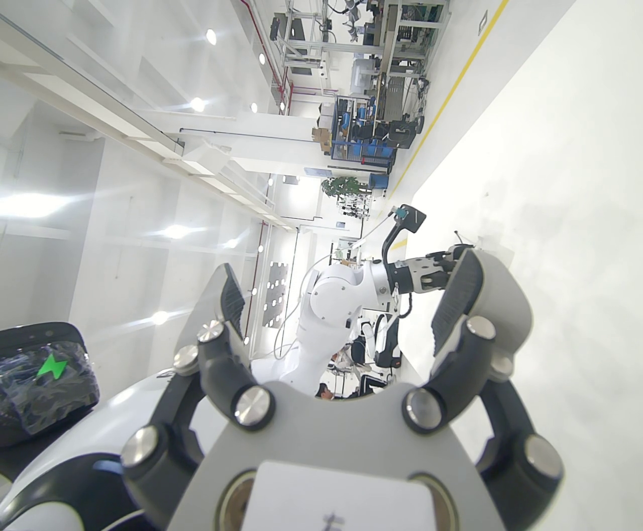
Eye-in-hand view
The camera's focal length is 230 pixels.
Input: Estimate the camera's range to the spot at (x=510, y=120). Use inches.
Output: Approximately 14.3 inches.
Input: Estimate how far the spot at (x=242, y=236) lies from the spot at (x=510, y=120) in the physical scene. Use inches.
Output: 257.9 inches
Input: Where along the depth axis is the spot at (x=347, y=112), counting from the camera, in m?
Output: 4.305 meters or so.
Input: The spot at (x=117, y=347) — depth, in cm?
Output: Maybe 374.5 centimeters.
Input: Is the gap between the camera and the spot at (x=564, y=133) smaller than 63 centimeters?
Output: yes
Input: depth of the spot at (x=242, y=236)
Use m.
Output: 6.188 meters.
